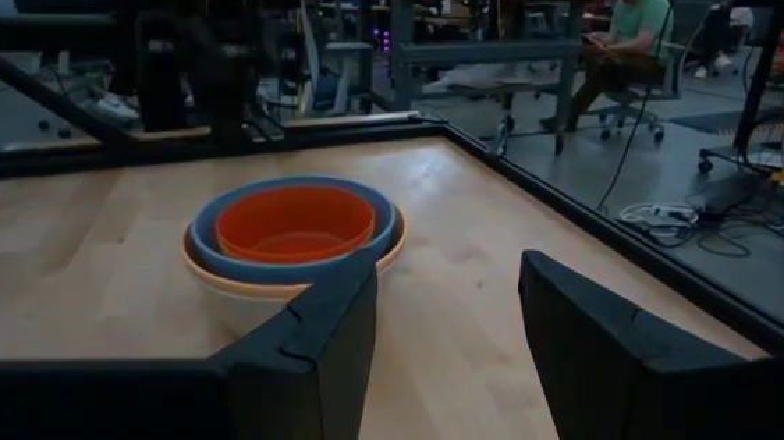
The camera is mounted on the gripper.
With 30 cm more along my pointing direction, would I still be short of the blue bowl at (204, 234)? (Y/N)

N.

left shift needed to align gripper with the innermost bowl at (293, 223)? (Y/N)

Y.

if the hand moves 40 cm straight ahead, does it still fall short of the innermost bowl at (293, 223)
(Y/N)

N.

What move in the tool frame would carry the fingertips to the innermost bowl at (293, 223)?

Left 10.4 cm, then down 10.9 cm, then forward 26.4 cm.

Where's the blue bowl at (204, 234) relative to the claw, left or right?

Left.

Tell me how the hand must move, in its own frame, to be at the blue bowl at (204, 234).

Left 15.1 cm, then down 8.7 cm, then forward 19.6 cm.

